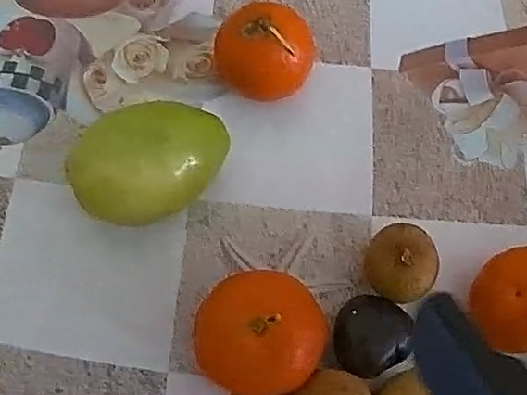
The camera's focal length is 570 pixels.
Judging from the image, how far is the green mango @ (145, 160) from the orange @ (258, 328)? Give it in inches. Tell me briefly.

Around 2.4 inches, point to point.

I'm curious how wide the green mango @ (145, 160) is. Give it in inches. Tell me briefly.

About 1.5 inches across.

Looking at this picture, how long is the green mango @ (145, 160)? Give it in inches. Tell me briefly.

around 2.1 inches

